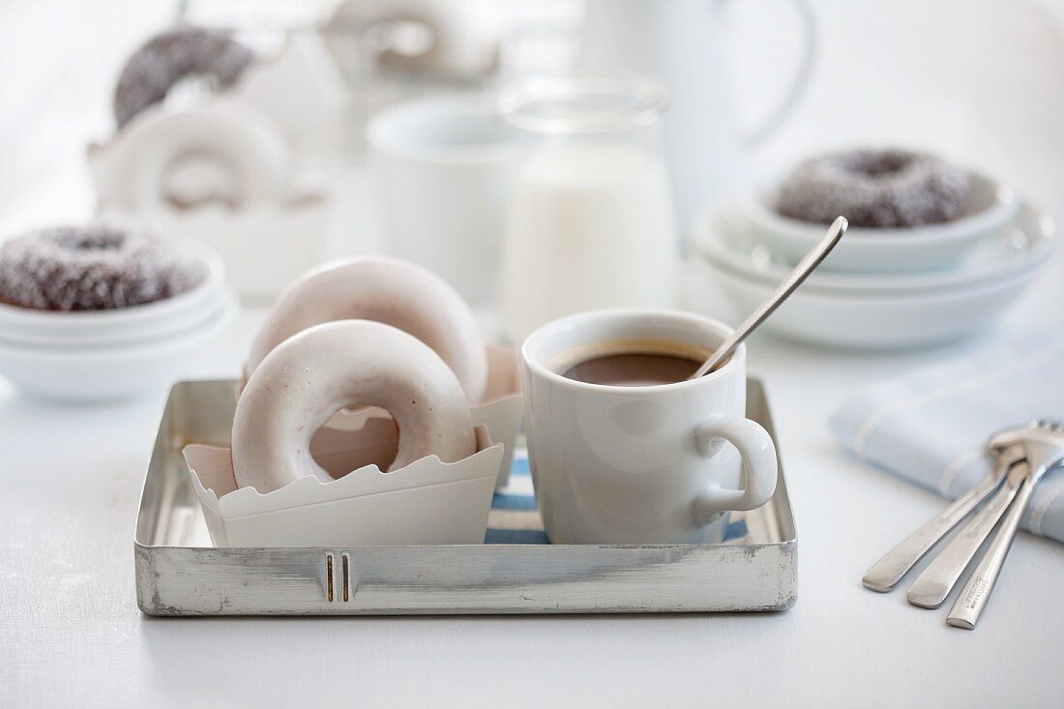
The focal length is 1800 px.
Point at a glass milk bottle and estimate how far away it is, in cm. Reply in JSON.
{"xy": [587, 200], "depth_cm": 85.5}
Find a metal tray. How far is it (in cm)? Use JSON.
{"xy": [432, 571], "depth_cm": 67.0}
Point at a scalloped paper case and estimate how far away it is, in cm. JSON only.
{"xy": [353, 495], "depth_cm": 68.0}
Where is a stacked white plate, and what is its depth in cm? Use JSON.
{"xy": [879, 274], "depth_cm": 87.0}
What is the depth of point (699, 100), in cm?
99.5
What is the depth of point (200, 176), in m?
0.969
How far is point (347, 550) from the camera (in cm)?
66.6
